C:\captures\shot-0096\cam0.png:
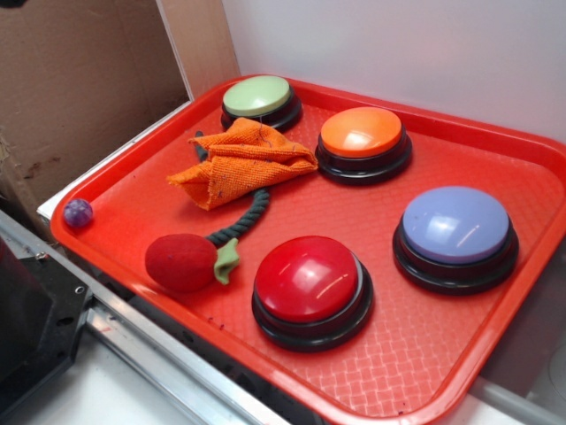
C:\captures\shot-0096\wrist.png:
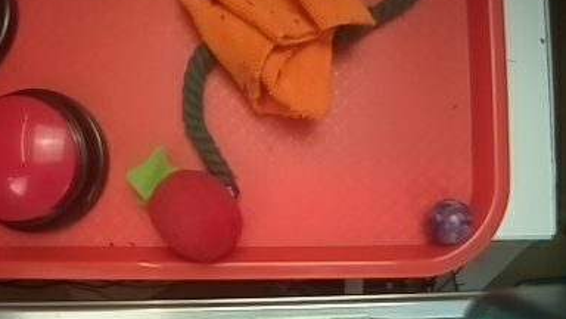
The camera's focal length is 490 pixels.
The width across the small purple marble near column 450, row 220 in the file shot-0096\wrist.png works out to three centimetres.
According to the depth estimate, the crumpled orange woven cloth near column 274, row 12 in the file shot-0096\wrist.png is twenty-seven centimetres from the camera.
